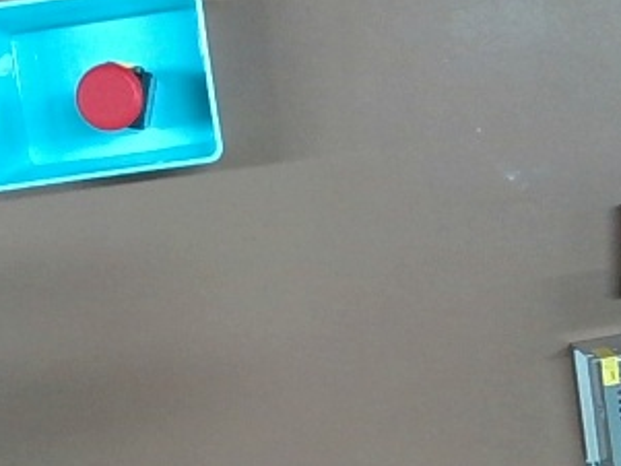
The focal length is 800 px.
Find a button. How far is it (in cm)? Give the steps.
Pixel: (110, 95)
Edges: (75, 96), (147, 96)
Apparent size = 147 − 75 = 72 px
Physical size ≈ 4.1 cm
Depth = focal length × physical size ÷ apparent size = 800 × 4.1 ÷ 72 = 45.6 cm
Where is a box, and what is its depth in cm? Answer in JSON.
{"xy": [97, 168], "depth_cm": 50.6}
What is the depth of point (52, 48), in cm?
53.3
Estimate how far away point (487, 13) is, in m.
0.52
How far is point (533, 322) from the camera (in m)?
0.55
